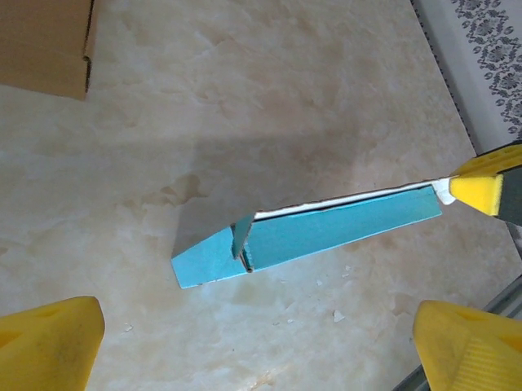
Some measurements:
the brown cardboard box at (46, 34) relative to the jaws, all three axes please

15.5 centimetres left / 7.8 centimetres up / 19.0 centimetres forward.

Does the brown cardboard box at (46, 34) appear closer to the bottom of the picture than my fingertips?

No.

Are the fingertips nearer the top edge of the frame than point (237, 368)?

Yes.

